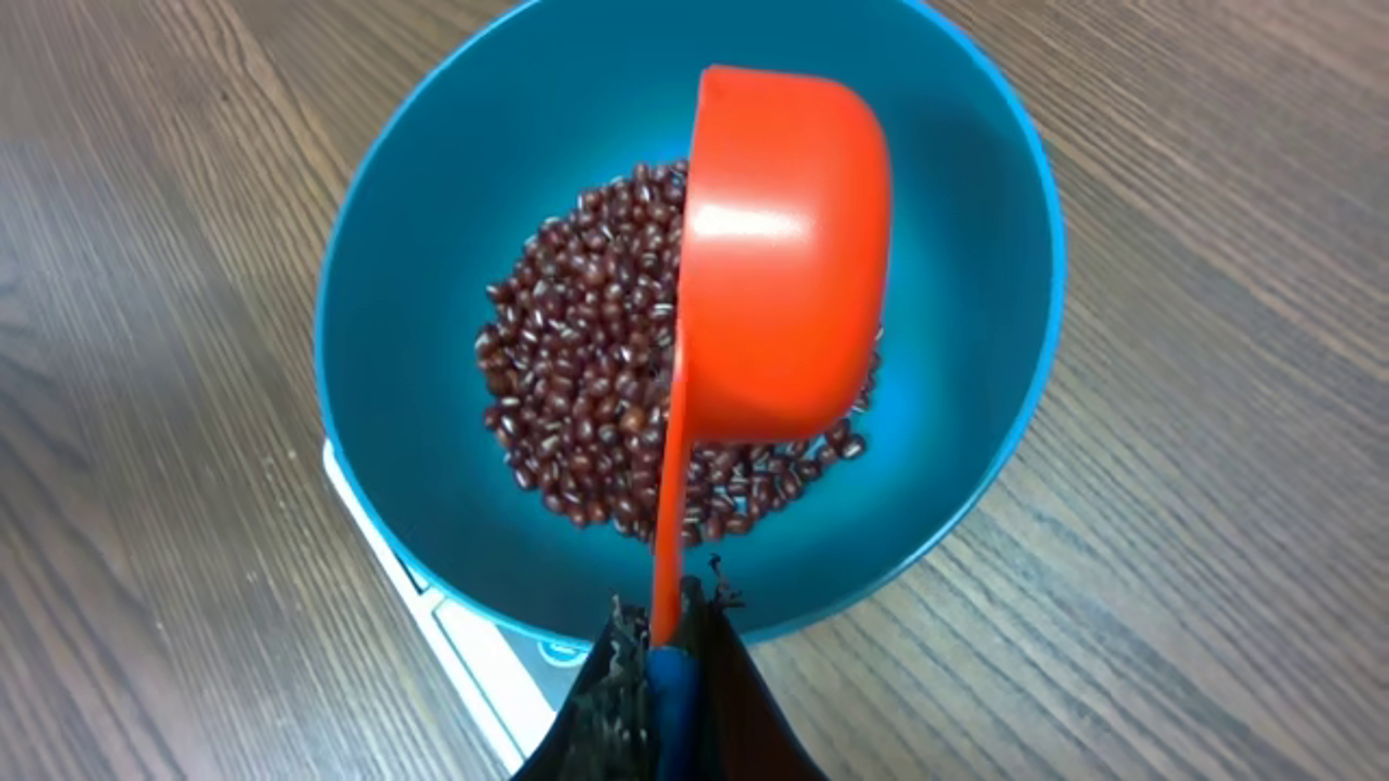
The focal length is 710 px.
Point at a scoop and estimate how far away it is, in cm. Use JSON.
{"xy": [788, 191], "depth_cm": 9.5}
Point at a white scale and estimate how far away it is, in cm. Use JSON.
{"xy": [513, 673], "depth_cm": 22.1}
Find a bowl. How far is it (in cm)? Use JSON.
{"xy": [556, 100], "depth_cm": 20.6}
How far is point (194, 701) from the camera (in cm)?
25.8
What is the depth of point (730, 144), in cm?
9.7
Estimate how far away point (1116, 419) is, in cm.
22.1
